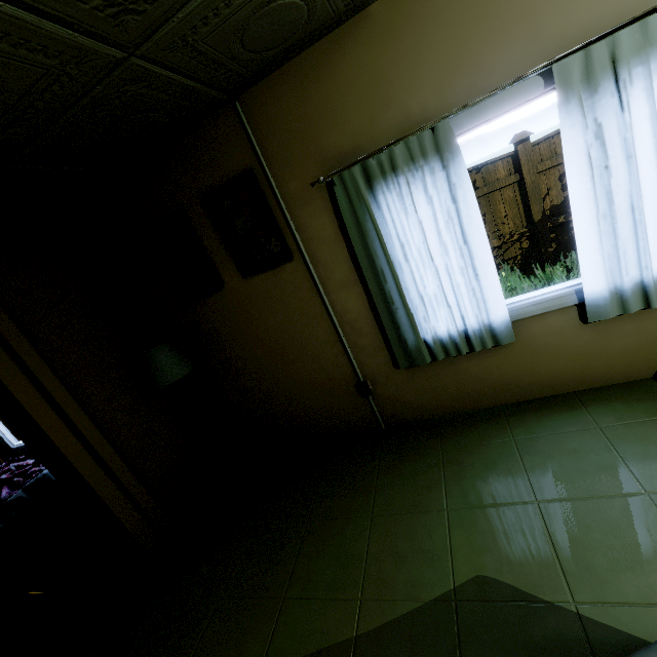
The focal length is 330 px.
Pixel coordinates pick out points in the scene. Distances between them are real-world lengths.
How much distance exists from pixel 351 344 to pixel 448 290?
2.87ft

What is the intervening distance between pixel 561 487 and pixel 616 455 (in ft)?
1.27

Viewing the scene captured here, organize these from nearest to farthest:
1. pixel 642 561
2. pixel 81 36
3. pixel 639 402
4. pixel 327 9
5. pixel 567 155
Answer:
1. pixel 81 36
2. pixel 642 561
3. pixel 327 9
4. pixel 567 155
5. pixel 639 402

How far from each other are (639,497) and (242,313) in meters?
2.81

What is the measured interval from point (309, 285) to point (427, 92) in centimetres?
145

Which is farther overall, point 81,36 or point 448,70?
point 448,70

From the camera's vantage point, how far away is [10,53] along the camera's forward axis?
1132 mm

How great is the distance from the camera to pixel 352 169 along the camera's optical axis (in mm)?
2146

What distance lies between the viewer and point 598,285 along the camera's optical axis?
6.82 ft

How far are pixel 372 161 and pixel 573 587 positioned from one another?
8.04 ft

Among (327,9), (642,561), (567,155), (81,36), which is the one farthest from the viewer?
(567,155)

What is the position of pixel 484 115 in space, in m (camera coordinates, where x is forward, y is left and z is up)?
(1.91, -0.90, 1.24)

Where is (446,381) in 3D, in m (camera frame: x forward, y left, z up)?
(2.68, -0.96, -0.43)

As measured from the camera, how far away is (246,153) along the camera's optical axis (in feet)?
7.59

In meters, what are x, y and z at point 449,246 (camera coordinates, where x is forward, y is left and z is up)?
(2.20, -0.81, 0.55)

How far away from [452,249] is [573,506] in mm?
1622

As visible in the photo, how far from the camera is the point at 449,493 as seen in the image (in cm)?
214

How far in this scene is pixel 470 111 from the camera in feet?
6.27

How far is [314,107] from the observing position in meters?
2.10

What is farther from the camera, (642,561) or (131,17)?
(642,561)

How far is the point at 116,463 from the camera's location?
263 cm

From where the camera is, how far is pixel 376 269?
238 cm

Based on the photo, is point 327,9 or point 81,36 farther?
point 327,9
